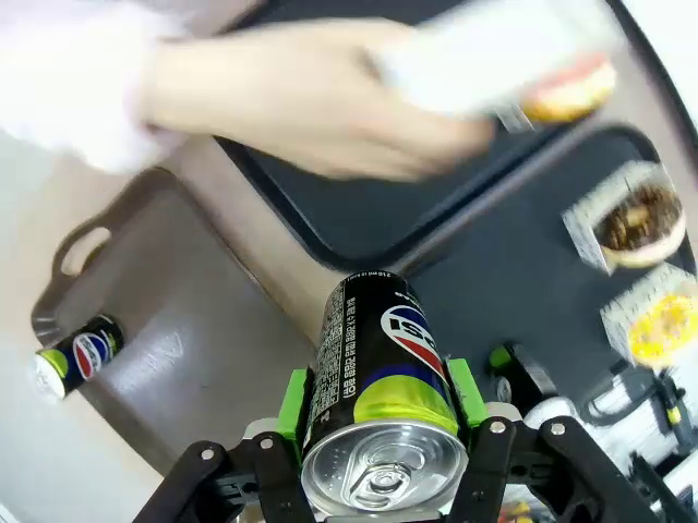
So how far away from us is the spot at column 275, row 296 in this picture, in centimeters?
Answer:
36.5 centimeters
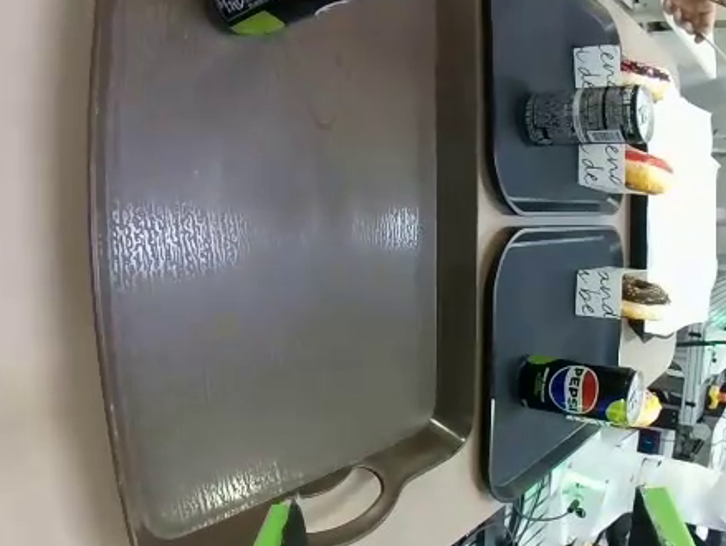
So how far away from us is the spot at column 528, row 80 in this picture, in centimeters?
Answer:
52.6 centimeters
